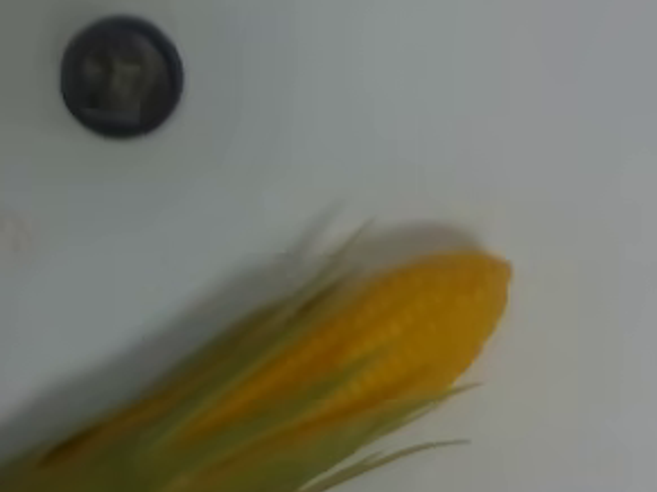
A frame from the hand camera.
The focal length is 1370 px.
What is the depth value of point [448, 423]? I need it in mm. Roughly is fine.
378 millimeters

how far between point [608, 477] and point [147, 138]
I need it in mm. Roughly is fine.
157 millimeters

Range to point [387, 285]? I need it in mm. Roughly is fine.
351 millimeters

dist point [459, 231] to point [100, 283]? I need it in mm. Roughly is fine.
101 millimeters

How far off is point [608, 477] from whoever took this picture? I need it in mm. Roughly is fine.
376 millimeters

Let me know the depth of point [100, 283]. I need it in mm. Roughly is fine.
383 millimeters

